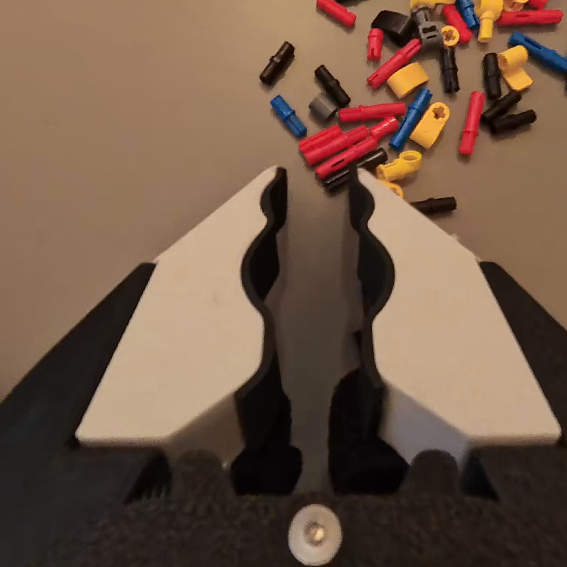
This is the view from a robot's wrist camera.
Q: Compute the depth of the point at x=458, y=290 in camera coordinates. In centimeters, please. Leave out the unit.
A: 8.5
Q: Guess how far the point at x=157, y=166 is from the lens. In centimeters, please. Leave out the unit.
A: 15.7
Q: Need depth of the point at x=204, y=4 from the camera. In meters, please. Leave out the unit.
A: 0.154
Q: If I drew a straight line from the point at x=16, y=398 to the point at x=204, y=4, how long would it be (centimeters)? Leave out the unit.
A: 14.2
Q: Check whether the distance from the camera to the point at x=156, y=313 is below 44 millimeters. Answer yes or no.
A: No.
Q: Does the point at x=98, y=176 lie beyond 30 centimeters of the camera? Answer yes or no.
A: No.
